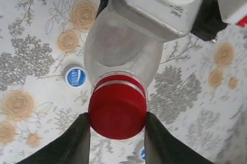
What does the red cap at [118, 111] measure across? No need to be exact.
Around 30 millimeters
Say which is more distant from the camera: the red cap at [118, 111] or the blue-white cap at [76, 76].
The blue-white cap
